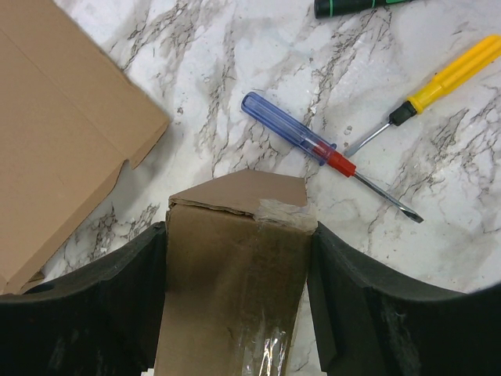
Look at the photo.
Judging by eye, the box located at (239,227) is 0.121 meters from the camera.
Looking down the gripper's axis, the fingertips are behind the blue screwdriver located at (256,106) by 0.159 meters.
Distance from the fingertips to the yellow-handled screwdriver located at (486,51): 0.249 meters.
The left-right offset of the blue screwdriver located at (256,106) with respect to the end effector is 0.010 meters right.
